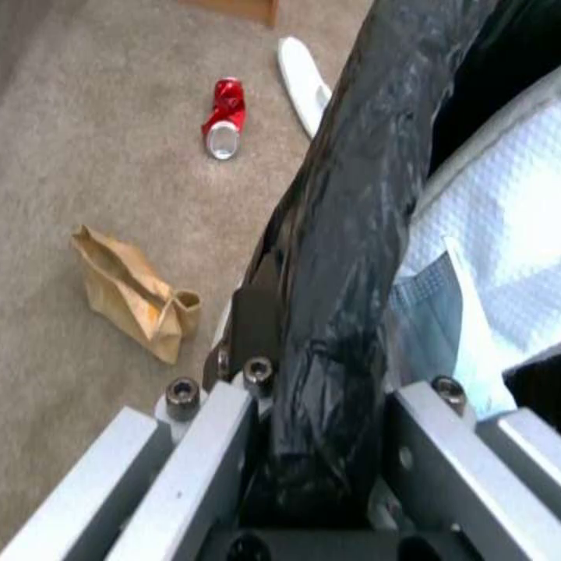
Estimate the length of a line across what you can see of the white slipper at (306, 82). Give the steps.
Physical span ≈ 7.3 cm
Edges: (288, 92), (321, 76)
Span in pixels = √((321 - 288)² + (92 - 76)²) = 37 px
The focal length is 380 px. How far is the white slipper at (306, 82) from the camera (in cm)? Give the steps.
Depth = focal length × physical span / span in pixels = 380 × 7.3 / 37 = 75.0 cm
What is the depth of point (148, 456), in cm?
7.8
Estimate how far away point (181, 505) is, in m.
0.063
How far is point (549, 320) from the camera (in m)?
0.148
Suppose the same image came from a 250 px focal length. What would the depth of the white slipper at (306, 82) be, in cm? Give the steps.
Depth = focal length × physical span / span in pixels = 250 × 7.3 / 37 = 49.3 cm
